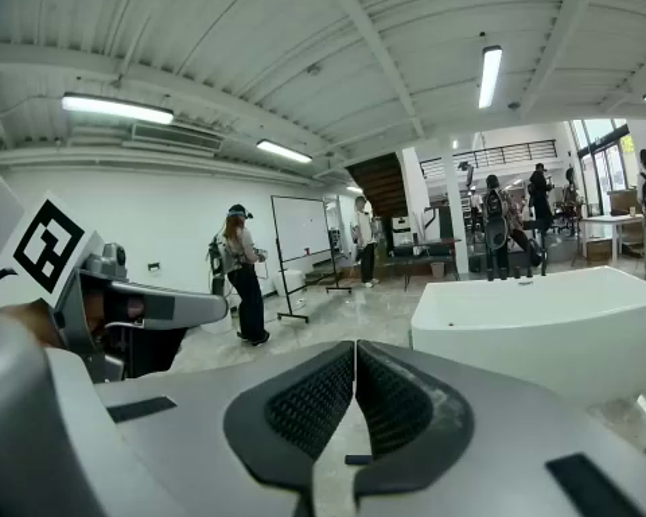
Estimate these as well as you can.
Q: How far is the surface at (419, 143) to the surface at (291, 330) in meters?
A: About 4.26 meters, straight-line.
Q: Okay, the surface at (330, 272) versus the surface at (419, 143): which one's closer to the camera?
A: It looks like the surface at (419, 143) is nearer.
Q: Find the distance between the surface at (355, 271) and the camera. Report lengths in meters.
A: It's about 4.83 meters away.
Q: Which is closest to the camera between the surface at (291, 330) and the surface at (369, 264)?
A: The surface at (291, 330) is nearer the lens.
Q: Tell me the distance between the camera and the surface at (245, 147). Report lengths in meters.
A: That's 3.46 meters.
Q: Kindly provide the distance between the surface at (330, 272) and the surface at (296, 294). Report lengths in meters.
A: Somewhere around 1.18 meters.
